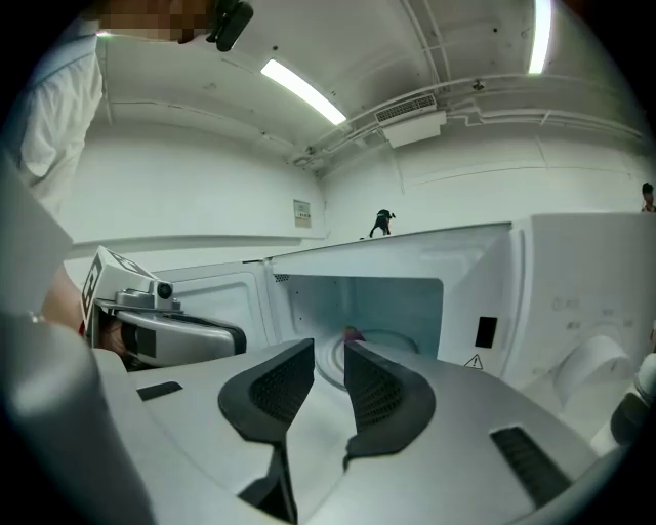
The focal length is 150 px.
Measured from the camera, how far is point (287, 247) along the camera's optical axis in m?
2.702

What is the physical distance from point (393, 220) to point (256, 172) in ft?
7.967

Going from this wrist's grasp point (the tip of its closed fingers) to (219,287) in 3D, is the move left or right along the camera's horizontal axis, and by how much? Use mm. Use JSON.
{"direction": "left", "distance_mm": 181}

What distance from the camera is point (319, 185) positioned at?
3.264 metres

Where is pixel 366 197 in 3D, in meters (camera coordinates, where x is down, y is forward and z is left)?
(-1.266, 2.731, -0.715)

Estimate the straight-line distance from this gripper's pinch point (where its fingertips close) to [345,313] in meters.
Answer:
0.360

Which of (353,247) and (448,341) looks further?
(353,247)

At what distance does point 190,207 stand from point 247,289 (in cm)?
217.6

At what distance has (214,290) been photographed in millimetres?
229

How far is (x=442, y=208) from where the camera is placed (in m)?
2.012

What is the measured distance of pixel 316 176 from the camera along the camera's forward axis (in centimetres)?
318.8

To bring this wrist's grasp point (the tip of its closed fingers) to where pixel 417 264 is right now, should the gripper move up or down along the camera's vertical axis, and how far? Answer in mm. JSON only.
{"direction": "up", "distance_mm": 53}

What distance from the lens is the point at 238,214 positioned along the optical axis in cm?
200.5

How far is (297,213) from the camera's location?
282.2 centimetres

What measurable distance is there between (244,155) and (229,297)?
276.7cm

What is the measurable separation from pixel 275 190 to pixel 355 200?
4.947 feet

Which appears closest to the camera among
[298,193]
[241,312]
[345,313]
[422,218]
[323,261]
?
[323,261]

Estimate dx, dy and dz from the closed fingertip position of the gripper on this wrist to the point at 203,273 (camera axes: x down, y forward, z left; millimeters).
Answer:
(-39, 108, 200)

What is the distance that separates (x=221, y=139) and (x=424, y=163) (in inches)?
127.15

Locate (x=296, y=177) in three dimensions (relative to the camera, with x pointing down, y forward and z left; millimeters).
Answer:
(-1719, 2796, 628)

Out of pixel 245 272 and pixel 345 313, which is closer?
pixel 245 272

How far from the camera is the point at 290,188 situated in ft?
8.815

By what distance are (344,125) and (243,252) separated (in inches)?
100.85

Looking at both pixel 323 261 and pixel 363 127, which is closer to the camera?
pixel 323 261

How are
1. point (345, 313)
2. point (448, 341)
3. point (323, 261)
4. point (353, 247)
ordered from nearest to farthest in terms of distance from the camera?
1. point (448, 341)
2. point (353, 247)
3. point (323, 261)
4. point (345, 313)

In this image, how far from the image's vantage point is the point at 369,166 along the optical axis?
259.2 centimetres

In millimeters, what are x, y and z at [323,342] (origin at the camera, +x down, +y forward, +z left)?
(185, 341, 12)
